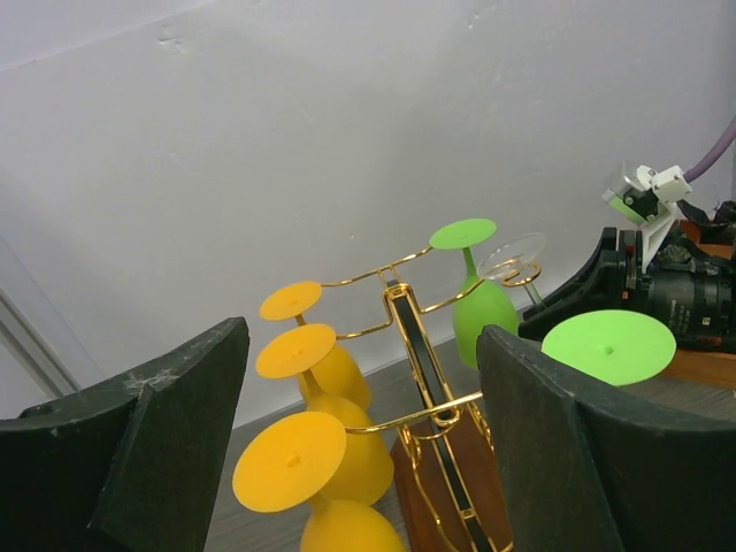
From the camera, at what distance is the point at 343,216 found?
68.4cm

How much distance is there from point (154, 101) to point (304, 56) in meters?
0.20

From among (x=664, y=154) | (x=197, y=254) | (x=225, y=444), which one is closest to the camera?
(x=225, y=444)

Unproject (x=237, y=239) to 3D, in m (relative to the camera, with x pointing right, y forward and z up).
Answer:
(-0.192, 0.660, 0.057)

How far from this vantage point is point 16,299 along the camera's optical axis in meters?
0.62

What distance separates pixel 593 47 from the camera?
2.198ft

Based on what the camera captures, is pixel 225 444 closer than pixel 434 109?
Yes

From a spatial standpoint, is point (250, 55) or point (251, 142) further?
point (251, 142)

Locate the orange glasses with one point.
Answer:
(293, 460)

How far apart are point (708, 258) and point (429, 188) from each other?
407 mm

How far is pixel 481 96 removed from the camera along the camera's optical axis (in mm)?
661

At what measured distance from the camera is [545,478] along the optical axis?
9.3 cm

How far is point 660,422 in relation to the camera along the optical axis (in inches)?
2.63

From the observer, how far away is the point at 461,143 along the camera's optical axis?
68.1 centimetres

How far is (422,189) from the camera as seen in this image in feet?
2.28

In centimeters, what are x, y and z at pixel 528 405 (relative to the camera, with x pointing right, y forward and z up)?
(3.7, 10.3, -2.9)

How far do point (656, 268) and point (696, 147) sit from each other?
0.59 meters

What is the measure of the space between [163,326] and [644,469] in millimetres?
716
